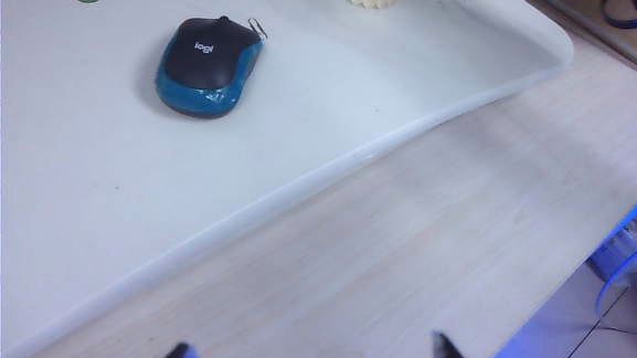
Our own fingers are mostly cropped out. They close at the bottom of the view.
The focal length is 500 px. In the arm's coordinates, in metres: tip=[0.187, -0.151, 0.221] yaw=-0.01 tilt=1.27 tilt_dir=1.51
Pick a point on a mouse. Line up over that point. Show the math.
Mouse: at (210, 56)
Where the gripper would land: below the image
Gap right in the image ≈ -0.072 m
Gap up in the image ≈ 0.227 m
Image right, in the arm's axes = (cos(yaw), sin(yaw)) = (cos(-0.01), sin(-0.01)) = (1.000, -0.010)
Image up, in the arm's axes = (-sin(yaw), cos(yaw)) = (0.010, 1.000)
Move = gap right · image right + gap up · image up = -0.072 · (1.000, -0.010) + 0.227 · (0.010, 1.000) = (-0.070, 0.228) m
Target = tip + move = (0.187, -0.151) + (-0.070, 0.228) = (0.117, 0.077) m
Length of the move = √((-0.070)² + 0.228²) = 0.239 m
Lined up before the move (within 0.02 m)? 0.239 ≥ 0.02, so no
